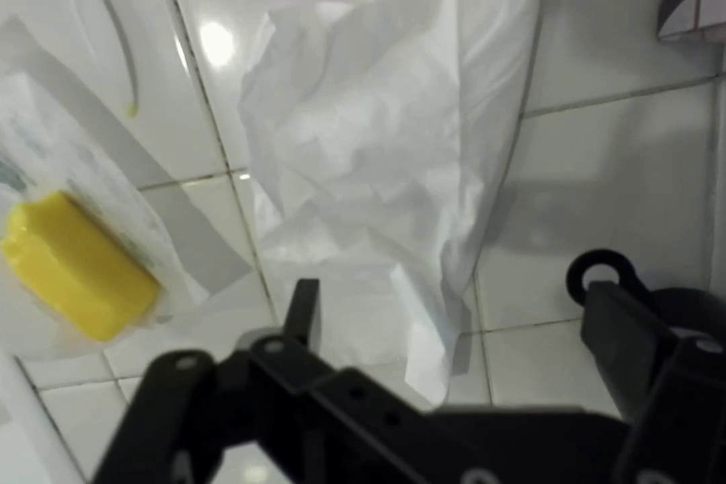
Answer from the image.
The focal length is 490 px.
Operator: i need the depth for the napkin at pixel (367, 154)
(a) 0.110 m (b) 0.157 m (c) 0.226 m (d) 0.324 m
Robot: c
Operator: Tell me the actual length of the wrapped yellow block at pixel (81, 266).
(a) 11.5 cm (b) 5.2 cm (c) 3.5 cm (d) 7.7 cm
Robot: d
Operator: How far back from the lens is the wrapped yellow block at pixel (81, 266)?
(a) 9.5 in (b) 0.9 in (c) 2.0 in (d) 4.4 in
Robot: a
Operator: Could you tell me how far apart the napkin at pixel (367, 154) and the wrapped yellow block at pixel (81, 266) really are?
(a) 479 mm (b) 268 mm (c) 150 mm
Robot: c
